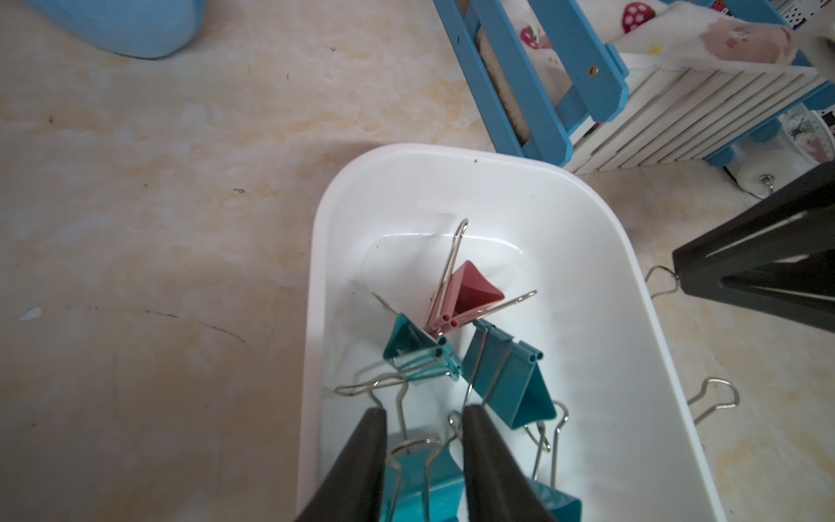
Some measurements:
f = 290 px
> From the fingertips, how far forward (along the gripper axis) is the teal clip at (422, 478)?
1.1 cm
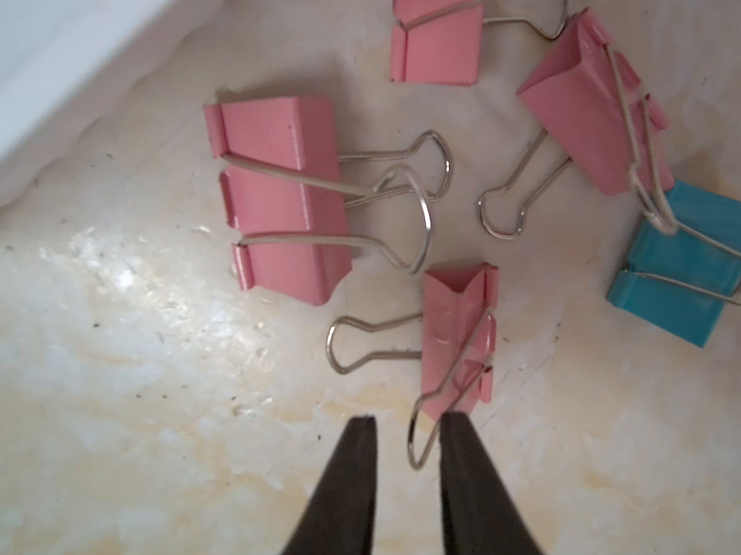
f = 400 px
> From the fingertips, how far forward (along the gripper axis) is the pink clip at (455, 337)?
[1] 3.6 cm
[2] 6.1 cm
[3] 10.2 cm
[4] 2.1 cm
1
